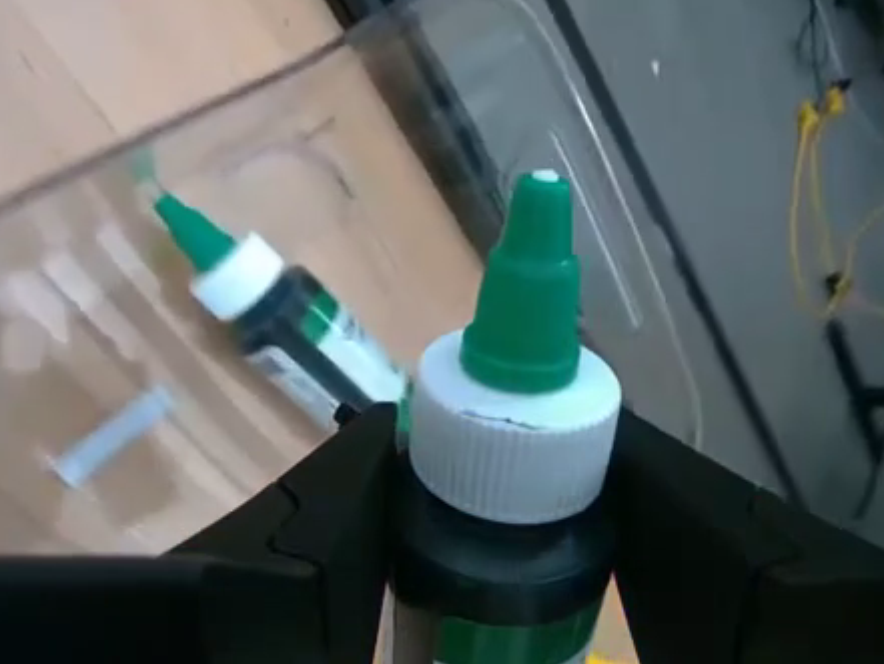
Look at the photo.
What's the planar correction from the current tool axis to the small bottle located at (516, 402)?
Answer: right 0.0cm, up 1.9cm
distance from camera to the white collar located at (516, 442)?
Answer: 7.5cm
